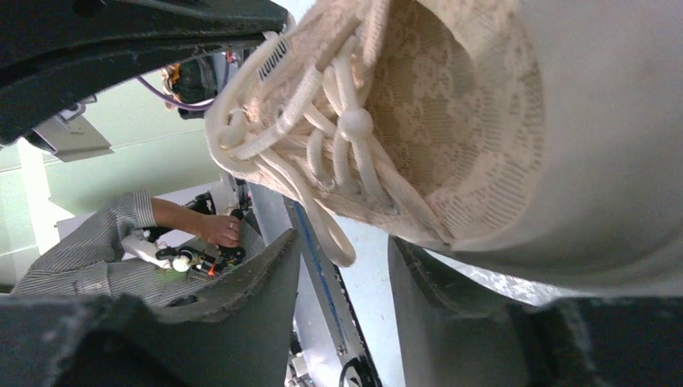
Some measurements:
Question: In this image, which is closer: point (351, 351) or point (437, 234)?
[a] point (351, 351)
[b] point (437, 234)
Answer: b

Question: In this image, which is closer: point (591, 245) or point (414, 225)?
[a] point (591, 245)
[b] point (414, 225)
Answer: a

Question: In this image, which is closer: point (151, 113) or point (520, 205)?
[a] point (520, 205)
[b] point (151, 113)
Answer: a

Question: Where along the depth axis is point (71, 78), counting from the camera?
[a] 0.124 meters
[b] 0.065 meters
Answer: a

